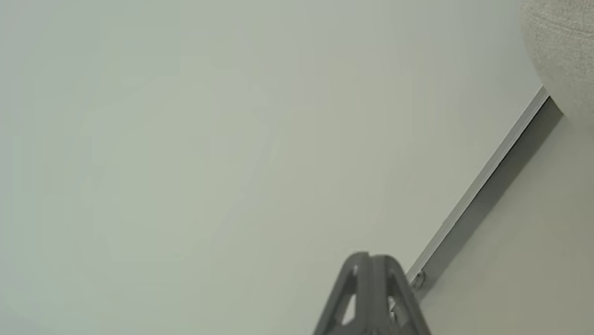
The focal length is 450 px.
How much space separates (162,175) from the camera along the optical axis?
2.218 ft

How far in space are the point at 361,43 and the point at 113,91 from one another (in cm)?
32.7

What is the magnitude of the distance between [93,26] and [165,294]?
1.353ft

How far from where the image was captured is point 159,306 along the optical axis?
0.767 metres

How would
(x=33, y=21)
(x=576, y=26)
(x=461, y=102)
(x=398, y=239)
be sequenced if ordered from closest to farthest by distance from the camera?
(x=576, y=26) < (x=33, y=21) < (x=461, y=102) < (x=398, y=239)

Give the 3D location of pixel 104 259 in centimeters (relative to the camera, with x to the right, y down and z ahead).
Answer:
(-29.6, 14.5, 72.2)

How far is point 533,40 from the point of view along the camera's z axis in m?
0.340

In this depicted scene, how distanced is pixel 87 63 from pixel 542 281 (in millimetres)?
671

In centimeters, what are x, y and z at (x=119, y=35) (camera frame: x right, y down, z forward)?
(-21.2, -15.7, 59.8)

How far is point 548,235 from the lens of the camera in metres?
0.617

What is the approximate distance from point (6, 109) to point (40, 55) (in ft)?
0.280

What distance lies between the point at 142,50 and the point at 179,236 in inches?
10.79

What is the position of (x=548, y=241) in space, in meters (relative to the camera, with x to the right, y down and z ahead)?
(0.369, 0.106, 0.611)

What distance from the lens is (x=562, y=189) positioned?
628 millimetres

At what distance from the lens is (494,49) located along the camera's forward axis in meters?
0.630

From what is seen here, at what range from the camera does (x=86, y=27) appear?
1.939 ft

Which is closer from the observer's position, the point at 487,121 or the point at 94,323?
the point at 487,121

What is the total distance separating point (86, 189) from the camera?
26.47 inches

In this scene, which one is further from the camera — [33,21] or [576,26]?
[33,21]

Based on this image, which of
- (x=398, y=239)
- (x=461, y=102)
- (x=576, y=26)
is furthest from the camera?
(x=398, y=239)

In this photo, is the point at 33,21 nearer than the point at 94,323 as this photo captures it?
Yes

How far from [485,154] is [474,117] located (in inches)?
2.66

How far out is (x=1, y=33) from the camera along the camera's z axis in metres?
0.581
